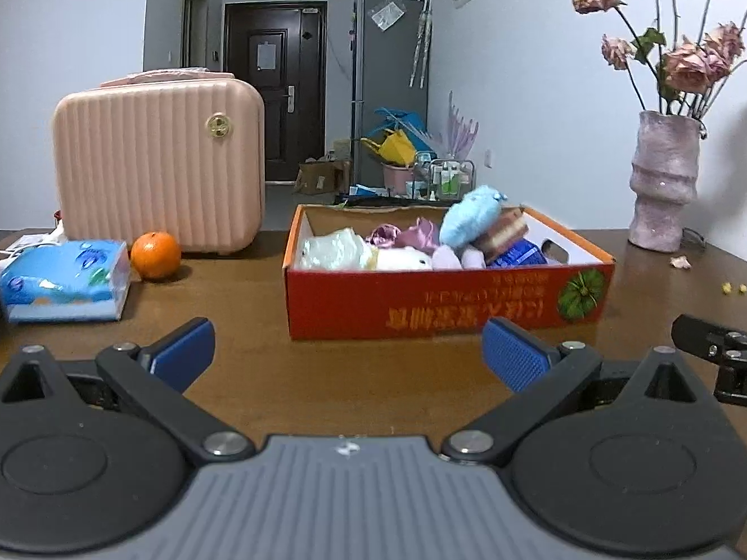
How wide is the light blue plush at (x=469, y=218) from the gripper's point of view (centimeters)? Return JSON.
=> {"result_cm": 4.3}
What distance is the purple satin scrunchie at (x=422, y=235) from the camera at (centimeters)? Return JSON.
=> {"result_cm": 48.1}
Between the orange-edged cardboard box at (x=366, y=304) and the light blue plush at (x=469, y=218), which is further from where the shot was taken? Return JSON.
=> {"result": "light blue plush"}
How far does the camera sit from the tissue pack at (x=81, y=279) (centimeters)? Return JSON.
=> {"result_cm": 34.9}
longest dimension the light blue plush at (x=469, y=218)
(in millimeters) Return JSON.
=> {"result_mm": 87}
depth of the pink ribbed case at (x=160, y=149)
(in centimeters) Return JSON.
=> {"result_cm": 49.5}
